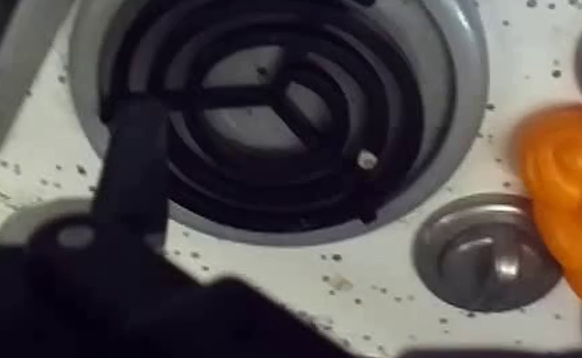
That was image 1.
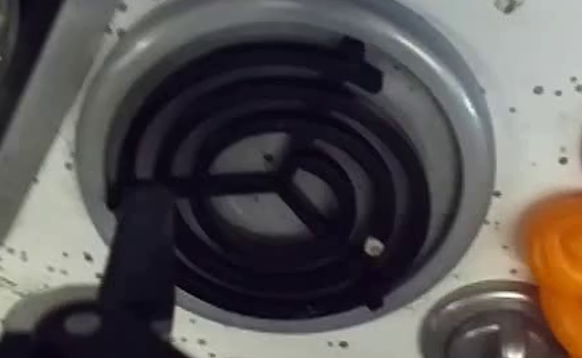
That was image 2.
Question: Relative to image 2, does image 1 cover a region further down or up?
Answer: Down.

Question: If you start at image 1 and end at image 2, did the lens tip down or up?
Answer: Up.

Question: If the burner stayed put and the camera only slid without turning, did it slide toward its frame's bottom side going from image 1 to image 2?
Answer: No.

